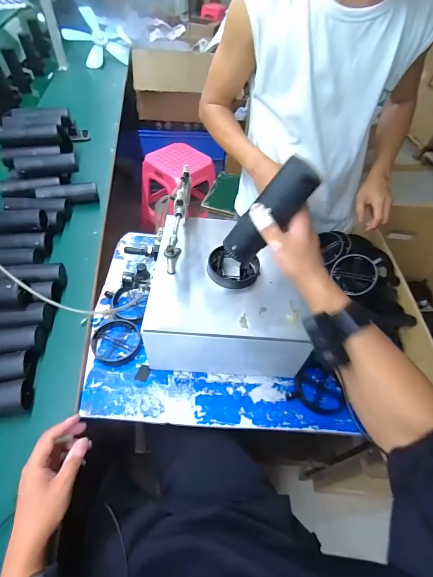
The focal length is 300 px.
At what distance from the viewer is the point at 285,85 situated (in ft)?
1.981

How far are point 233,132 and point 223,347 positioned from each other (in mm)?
494

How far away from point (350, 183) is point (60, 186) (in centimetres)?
80.2

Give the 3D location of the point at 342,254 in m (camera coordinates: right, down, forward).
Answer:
(0.318, -0.086, 0.767)

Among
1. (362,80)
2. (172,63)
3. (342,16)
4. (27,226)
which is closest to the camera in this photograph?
(342,16)

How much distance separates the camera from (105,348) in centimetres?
64.6

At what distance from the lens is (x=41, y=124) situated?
0.906 metres

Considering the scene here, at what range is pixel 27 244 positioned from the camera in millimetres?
723

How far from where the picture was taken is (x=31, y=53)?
1.555 metres

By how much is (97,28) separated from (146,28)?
1.218 feet

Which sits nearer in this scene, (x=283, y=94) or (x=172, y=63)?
(x=283, y=94)

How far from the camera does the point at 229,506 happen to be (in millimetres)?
485

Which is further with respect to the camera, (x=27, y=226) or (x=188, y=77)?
(x=188, y=77)

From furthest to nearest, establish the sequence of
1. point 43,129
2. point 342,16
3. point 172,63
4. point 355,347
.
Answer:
1. point 172,63
2. point 43,129
3. point 342,16
4. point 355,347

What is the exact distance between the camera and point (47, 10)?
1.535m

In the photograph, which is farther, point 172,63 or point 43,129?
point 172,63

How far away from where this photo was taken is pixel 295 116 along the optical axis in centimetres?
63.2

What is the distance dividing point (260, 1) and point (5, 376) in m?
0.801

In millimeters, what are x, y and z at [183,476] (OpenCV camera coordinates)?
(-57, 325, 524)

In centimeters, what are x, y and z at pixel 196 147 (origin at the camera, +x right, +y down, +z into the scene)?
(-12.5, -87.8, 189.2)

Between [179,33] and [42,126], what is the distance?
114.2 centimetres

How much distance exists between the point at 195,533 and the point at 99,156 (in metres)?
1.150

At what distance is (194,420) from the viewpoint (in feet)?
1.868
